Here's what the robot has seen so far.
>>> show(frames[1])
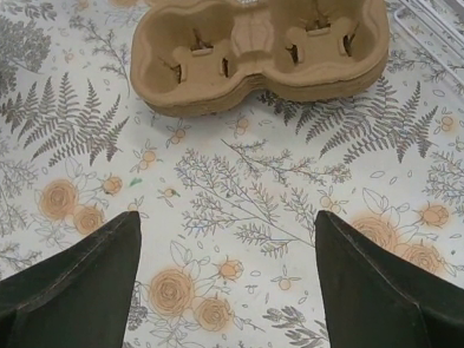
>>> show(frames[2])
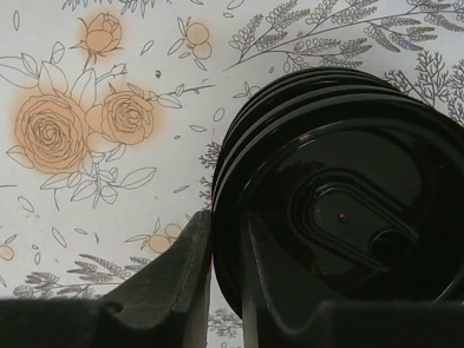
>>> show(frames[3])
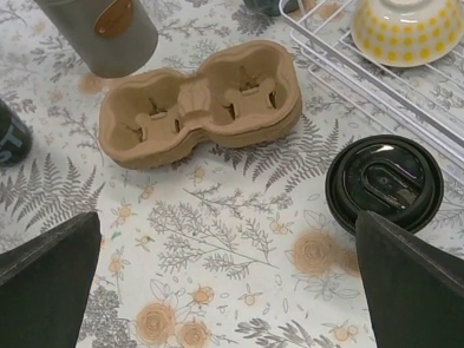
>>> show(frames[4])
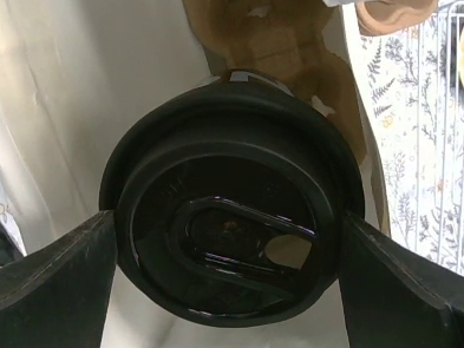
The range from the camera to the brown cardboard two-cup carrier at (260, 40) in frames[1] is 14.9in.
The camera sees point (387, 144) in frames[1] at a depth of 15.7in.
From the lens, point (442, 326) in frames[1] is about 2.4in away.
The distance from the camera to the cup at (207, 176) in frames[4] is 5.4in.
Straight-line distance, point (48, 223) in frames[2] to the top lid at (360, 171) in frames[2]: 6.8in.
